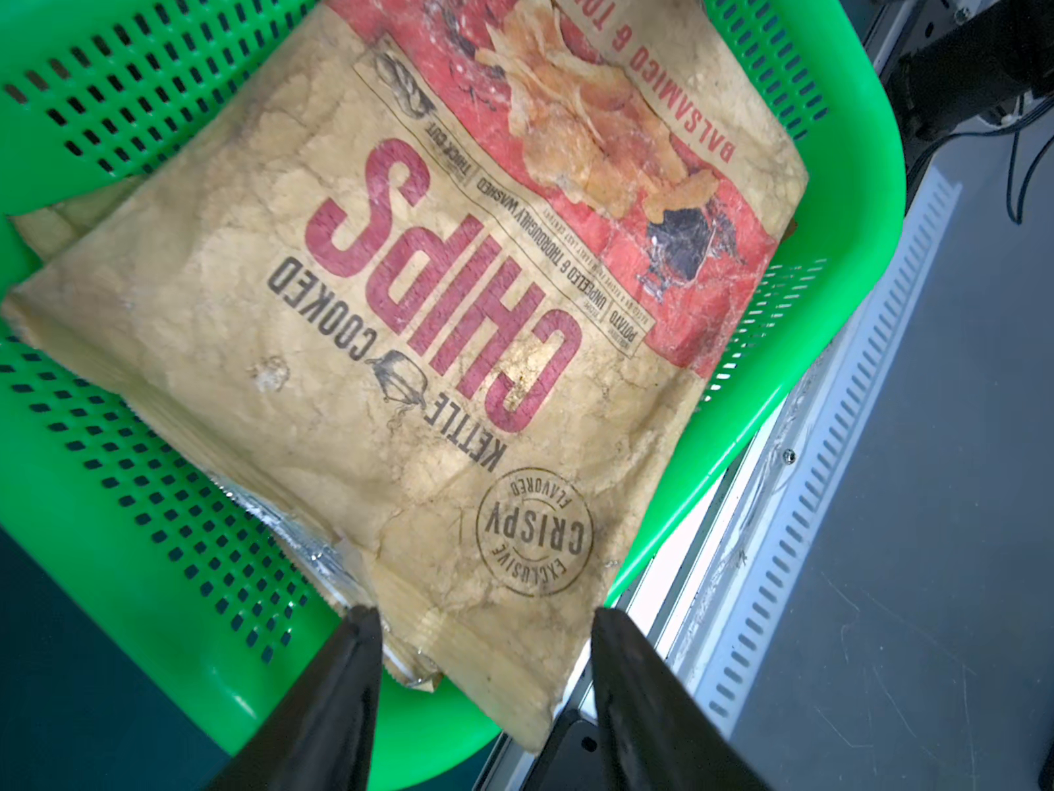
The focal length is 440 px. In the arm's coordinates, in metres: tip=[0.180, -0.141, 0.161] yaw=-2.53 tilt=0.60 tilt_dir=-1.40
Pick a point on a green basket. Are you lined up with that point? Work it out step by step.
Green basket: at (22, 100)
Going straight down, the gripper lands at: (437, 550)
Gap right in the image ≈ -0.132 m
Gap up in the image ≈ 0.137 m
Image right, in the arm's axes = (cos(yaw), sin(yaw)) = (cos(-2.53), sin(-2.53)) = (-0.819, -0.574)
Image up, in the arm's axes = (-sin(yaw), cos(yaw)) = (0.574, -0.819)
Move = gap right * image right + gap up * image up = -0.132 * (-0.819, -0.574) + 0.137 * (0.574, -0.819) = (0.187, -0.036) m
Goal = tip + move = (0.180, -0.141) + (0.187, -0.036) = (0.367, -0.177) m
Length of the move = sqrt(0.187^2 + (-0.036)^2) = 0.190 m
Lined up (within 0.02 m)? 0.190 >= 0.02, so no
